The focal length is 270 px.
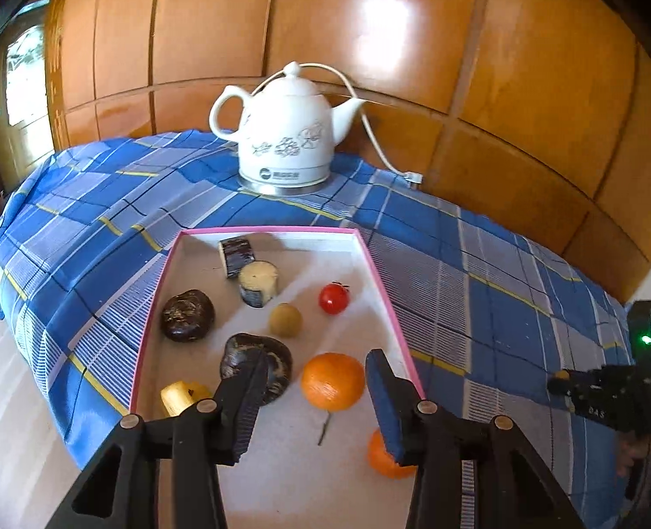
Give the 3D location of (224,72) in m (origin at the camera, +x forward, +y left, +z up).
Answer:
(0.460, 0.221, 0.443)

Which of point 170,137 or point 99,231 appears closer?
point 99,231

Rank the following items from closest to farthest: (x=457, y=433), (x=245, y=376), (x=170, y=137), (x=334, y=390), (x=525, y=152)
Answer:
(x=457, y=433), (x=245, y=376), (x=334, y=390), (x=525, y=152), (x=170, y=137)

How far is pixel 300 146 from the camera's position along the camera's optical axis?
33.4 centimetres

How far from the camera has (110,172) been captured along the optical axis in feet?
1.348

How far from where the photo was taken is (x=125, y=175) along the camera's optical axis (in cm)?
39.6

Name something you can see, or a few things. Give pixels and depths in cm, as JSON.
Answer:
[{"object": "kettle", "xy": [285, 134], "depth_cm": 32.1}, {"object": "pink-edged tray", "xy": [361, 322], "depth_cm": 22.5}, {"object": "orange", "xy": [333, 380], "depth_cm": 14.7}]

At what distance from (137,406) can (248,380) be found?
0.347 ft

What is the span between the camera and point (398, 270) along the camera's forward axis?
29.0 centimetres

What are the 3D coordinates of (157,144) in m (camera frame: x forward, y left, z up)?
(0.530, 0.418, 0.314)

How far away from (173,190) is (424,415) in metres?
0.411

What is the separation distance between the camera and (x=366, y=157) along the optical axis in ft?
1.679

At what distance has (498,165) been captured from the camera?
1.372 ft

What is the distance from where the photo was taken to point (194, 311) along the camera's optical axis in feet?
0.588

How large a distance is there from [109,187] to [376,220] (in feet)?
1.568

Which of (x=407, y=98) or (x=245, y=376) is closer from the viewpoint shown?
(x=245, y=376)

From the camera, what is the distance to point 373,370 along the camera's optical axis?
0.097 meters

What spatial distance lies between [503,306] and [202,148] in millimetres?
626
